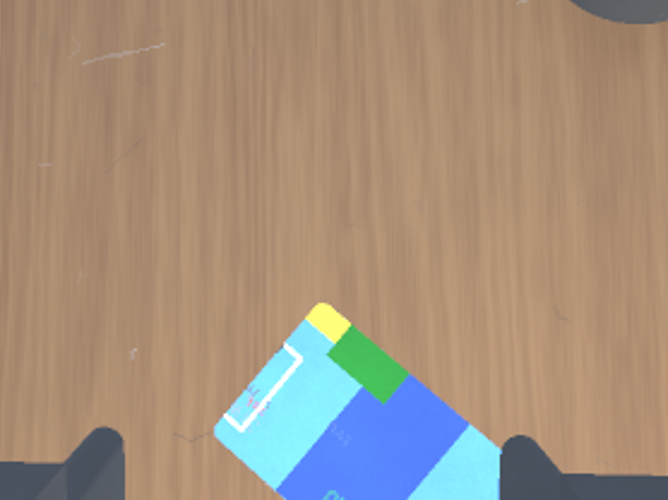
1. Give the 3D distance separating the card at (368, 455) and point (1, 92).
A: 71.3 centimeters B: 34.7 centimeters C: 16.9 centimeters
C: 16.9 centimeters
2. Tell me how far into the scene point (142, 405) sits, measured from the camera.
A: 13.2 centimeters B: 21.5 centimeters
B: 21.5 centimeters
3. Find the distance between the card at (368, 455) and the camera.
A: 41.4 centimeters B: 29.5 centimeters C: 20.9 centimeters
C: 20.9 centimeters
